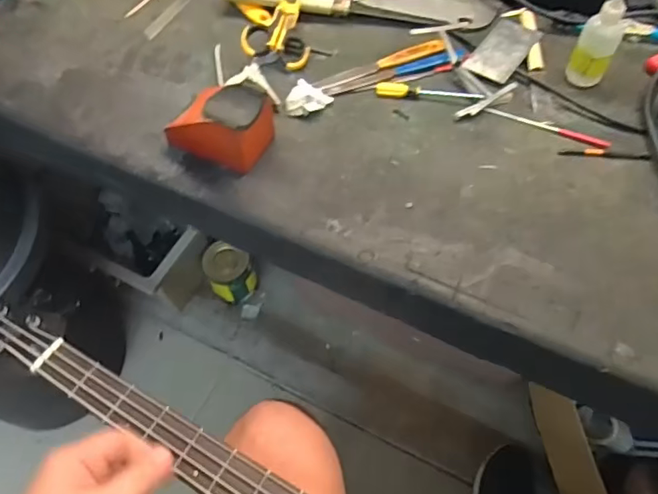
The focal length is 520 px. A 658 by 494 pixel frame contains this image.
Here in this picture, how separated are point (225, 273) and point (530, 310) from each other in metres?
0.83

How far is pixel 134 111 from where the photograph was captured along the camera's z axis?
1.855 feet

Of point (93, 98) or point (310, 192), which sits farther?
point (93, 98)

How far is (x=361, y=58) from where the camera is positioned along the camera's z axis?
604mm

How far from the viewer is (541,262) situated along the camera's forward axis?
1.479ft

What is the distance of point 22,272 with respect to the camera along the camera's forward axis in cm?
77.0

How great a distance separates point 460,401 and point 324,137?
70.9 centimetres

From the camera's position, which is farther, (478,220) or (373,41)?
(373,41)

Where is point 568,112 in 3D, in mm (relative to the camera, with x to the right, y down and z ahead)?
(250, -141, 544)

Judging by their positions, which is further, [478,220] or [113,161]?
[113,161]

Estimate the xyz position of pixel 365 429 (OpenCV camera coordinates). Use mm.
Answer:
(77, 383, 1114)

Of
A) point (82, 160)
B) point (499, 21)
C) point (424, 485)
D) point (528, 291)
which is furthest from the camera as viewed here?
point (424, 485)

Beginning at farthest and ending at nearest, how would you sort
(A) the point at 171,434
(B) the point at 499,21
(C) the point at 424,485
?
(C) the point at 424,485, (B) the point at 499,21, (A) the point at 171,434

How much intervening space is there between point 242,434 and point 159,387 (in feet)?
2.60

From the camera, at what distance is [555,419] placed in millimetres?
873

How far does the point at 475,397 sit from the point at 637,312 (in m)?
0.65

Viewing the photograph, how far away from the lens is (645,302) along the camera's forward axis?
1.433 feet

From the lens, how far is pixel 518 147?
52.1cm

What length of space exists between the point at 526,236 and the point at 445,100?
186mm

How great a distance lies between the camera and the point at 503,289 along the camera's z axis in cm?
44.2

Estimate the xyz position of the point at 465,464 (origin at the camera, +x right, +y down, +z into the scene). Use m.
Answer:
(0.264, 0.419, 1.027)

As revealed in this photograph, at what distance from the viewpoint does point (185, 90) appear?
582mm

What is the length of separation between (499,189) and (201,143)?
291mm
